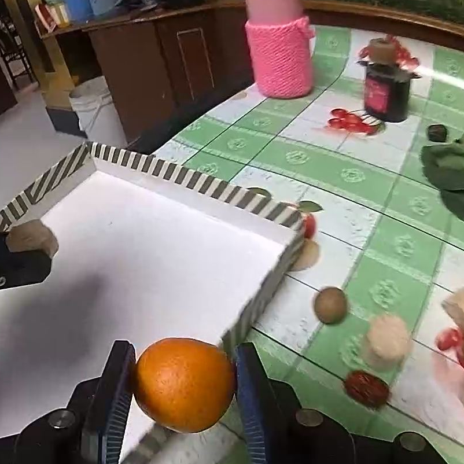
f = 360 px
Does the orange located at (184, 380) surpass 20 millimetres in width? -> Yes
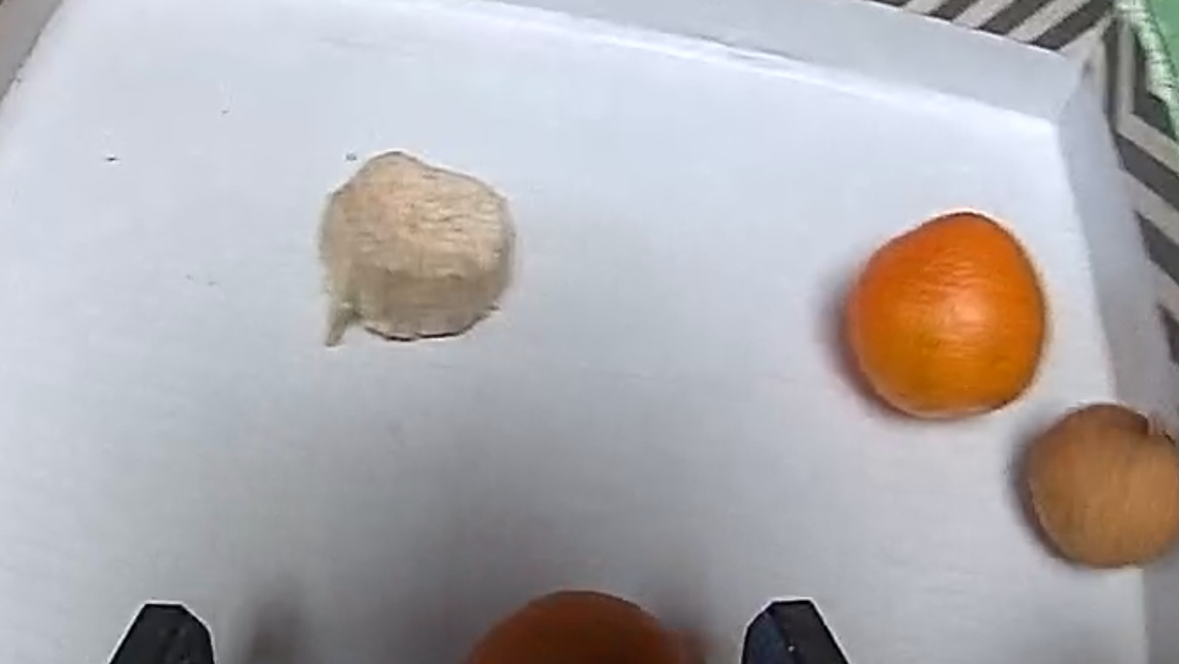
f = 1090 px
Does the beige chunk located at (416, 242) surpass 13 millimetres in width? -> Yes
